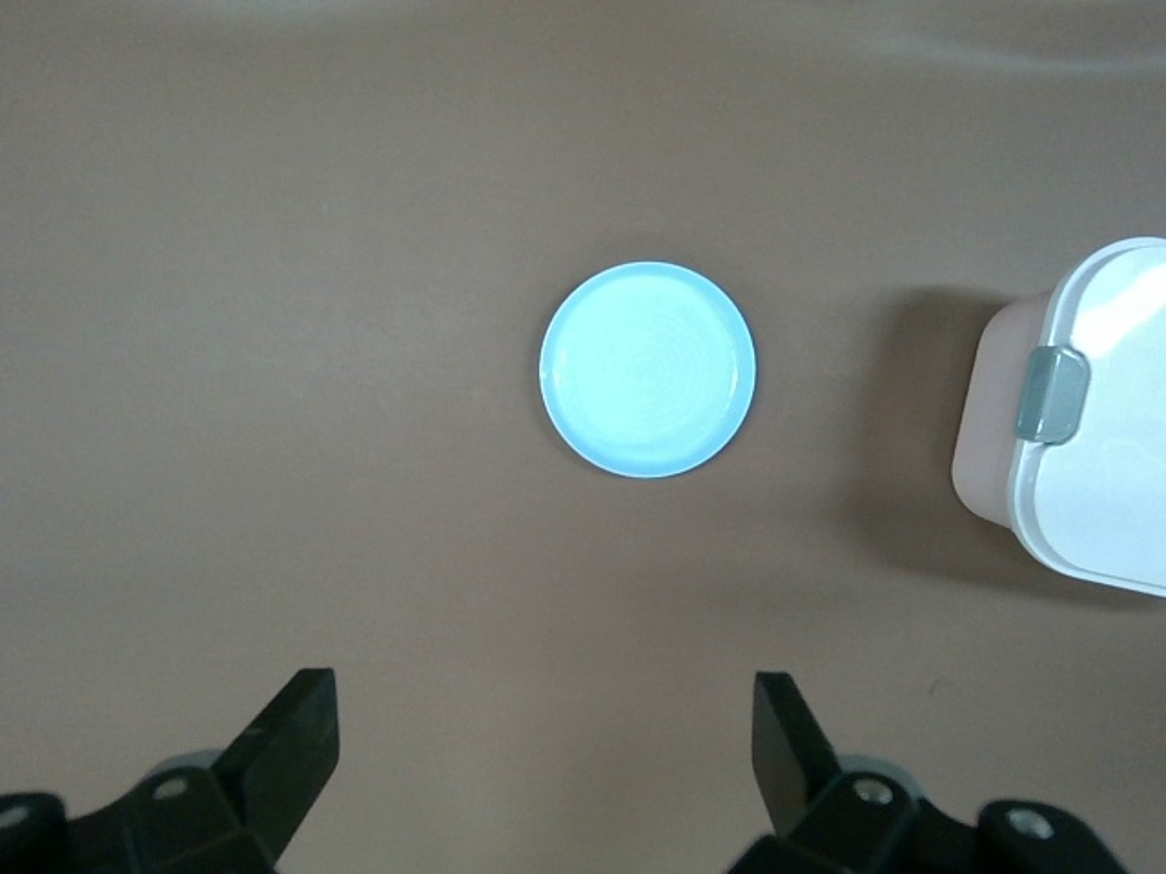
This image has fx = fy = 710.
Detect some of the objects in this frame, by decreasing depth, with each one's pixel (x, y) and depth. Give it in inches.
1. light blue plate: [647, 368]; 24.4 in
2. white plastic container: [1061, 445]; 18.7 in

